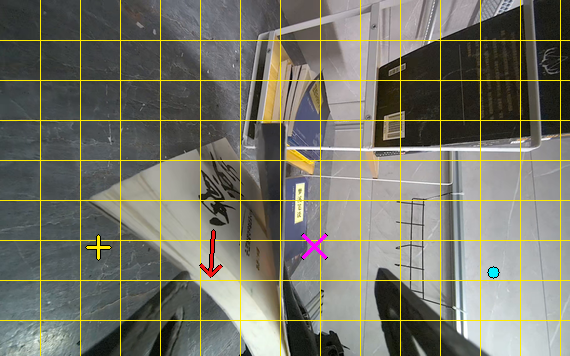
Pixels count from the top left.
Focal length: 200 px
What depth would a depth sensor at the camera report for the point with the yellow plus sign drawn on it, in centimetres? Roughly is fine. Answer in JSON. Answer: {"result_cm": 18}
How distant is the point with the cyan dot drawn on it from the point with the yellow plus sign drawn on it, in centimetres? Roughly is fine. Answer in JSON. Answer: {"result_cm": 105}
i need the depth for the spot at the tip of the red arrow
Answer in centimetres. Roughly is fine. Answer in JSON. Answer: {"result_cm": 9}
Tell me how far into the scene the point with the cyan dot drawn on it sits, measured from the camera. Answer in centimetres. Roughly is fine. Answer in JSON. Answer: {"result_cm": 68}
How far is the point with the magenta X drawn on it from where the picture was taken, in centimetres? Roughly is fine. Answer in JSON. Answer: {"result_cm": 75}
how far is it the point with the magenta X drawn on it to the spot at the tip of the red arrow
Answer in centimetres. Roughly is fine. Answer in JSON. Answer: {"result_cm": 71}
